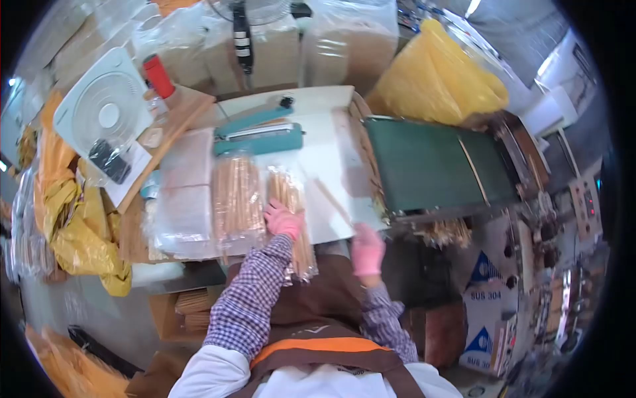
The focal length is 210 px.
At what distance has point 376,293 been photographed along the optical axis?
37.3 centimetres

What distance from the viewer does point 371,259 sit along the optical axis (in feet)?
1.318

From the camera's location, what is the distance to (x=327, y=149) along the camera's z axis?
71.1 centimetres

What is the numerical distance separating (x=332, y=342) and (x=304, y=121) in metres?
0.729

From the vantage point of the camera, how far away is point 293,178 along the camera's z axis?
0.661 metres

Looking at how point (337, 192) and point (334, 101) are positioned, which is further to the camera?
point (334, 101)

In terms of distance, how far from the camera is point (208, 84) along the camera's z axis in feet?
3.226

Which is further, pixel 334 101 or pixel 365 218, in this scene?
pixel 334 101

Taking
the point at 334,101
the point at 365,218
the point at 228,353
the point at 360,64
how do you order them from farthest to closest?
the point at 360,64, the point at 334,101, the point at 365,218, the point at 228,353

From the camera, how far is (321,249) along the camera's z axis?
0.604 m

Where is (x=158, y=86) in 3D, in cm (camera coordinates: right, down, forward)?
(-52.9, -39.1, 52.2)

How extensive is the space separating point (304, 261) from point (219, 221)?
277 mm

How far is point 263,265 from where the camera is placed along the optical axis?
0.366m

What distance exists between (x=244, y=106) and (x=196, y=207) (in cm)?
39.5

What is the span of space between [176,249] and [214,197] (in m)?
0.219

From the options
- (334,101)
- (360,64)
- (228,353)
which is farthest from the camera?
(360,64)

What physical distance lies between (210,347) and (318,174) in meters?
0.567

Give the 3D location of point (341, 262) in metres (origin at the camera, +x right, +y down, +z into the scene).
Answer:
(0.111, 0.205, 0.579)

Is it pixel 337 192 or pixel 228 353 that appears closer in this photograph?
pixel 228 353

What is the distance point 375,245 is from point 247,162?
1.478 feet

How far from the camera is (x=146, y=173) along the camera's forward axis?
0.506 m

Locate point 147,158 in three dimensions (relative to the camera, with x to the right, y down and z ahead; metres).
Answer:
(-0.507, -0.115, 0.510)

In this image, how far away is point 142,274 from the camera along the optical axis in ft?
2.346
